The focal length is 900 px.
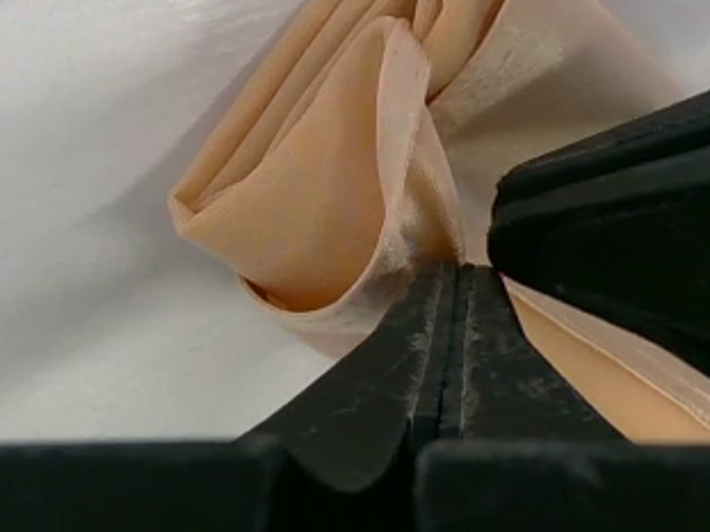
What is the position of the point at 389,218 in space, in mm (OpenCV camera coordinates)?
(6, -8, 146)

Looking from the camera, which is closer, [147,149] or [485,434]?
[485,434]

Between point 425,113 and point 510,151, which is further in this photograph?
point 510,151

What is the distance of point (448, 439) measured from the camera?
0.079m

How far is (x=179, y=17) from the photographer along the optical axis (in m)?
0.159

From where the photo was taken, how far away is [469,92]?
0.547ft

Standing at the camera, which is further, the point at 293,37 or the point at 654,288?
the point at 293,37

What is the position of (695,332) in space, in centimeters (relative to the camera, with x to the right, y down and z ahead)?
(4.9, 1.0, 12.4)

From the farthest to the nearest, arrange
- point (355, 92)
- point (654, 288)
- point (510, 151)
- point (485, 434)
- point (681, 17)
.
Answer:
point (681, 17) > point (510, 151) > point (355, 92) > point (654, 288) > point (485, 434)

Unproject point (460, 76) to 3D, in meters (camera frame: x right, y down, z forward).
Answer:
(0.019, -0.035, 0.164)

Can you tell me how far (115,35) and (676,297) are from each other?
10.2cm

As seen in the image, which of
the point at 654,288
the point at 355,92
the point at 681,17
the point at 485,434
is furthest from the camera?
the point at 681,17

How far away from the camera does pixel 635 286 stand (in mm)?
124

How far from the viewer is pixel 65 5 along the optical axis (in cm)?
15.1

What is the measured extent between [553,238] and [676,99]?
0.287ft

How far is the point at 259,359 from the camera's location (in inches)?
7.43

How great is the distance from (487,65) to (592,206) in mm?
54

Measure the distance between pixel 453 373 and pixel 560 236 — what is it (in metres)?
0.036

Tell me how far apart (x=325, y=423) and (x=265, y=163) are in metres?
0.078

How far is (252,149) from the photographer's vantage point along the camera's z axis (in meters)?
0.164

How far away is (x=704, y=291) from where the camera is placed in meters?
0.118

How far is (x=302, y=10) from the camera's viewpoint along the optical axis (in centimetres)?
16.6
